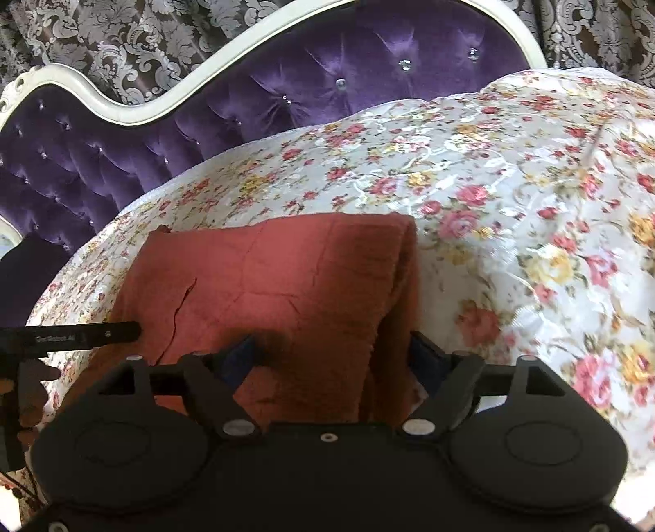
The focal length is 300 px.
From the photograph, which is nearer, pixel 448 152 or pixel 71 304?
pixel 448 152

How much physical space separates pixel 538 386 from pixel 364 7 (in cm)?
48.7

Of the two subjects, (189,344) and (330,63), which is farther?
(330,63)

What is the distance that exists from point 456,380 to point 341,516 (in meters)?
0.051

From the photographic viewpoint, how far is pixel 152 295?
225 mm

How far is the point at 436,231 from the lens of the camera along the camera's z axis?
0.204m

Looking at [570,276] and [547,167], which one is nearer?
[570,276]

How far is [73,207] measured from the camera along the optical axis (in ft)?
1.917

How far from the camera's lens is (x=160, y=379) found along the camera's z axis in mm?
78

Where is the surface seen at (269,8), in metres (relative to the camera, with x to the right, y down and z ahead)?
(-0.103, -0.438, 0.370)

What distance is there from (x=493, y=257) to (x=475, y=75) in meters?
0.353

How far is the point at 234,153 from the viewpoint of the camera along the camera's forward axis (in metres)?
0.476

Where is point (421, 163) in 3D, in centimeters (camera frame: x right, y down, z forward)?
(8.5, -9.6, 26.4)

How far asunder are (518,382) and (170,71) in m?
0.791

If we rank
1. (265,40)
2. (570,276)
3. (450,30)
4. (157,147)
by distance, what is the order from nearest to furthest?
(570,276) → (450,30) → (265,40) → (157,147)

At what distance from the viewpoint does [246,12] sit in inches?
14.67

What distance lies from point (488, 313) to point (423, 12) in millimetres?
423

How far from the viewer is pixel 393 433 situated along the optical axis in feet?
0.182

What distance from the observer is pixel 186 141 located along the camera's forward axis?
523 mm

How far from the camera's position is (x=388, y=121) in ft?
1.186

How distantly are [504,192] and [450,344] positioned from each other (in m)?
0.130

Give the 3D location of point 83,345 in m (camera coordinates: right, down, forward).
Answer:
(-0.208, 0.066, 0.188)

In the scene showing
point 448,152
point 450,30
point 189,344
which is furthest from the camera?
point 450,30
